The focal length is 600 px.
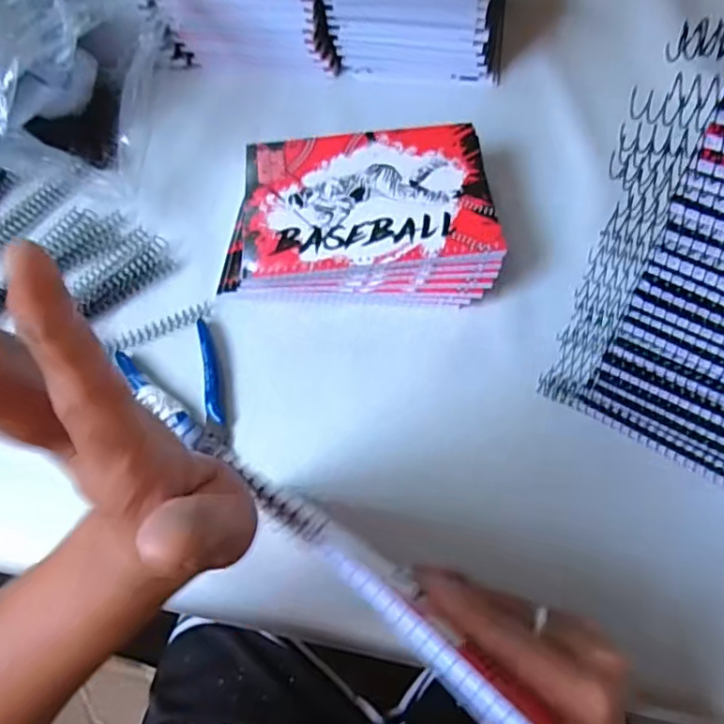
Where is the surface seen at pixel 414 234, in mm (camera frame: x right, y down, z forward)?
(41, -98, 452)

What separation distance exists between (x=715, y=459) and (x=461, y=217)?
0.800ft

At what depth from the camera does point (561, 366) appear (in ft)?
1.321

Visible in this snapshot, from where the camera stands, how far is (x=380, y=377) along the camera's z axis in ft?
1.476

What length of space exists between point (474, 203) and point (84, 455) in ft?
1.202

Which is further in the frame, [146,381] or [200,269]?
[200,269]

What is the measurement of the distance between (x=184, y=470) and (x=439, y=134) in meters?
0.403

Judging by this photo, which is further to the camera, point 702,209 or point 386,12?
point 386,12

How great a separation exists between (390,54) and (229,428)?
1.364 feet

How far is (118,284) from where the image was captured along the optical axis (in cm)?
51.0

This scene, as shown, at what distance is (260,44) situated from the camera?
0.605 meters

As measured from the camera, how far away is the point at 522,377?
1.431 feet

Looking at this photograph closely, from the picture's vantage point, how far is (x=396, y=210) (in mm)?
467

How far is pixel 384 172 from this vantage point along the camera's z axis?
0.487m

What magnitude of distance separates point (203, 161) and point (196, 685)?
45.4 cm

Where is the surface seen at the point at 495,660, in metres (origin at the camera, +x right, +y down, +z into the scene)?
(0.054, 0.120, 0.246)

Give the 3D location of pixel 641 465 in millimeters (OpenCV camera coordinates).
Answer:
(187, 69, 396)

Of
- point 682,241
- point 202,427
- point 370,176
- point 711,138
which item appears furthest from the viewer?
point 370,176

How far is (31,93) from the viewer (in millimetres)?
543

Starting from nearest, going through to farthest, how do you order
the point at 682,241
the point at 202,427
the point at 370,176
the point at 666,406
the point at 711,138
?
the point at 711,138 → the point at 682,241 → the point at 666,406 → the point at 202,427 → the point at 370,176

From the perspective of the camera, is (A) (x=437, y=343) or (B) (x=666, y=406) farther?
(A) (x=437, y=343)

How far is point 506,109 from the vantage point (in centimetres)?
57.9

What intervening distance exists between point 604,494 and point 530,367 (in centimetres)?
10.1
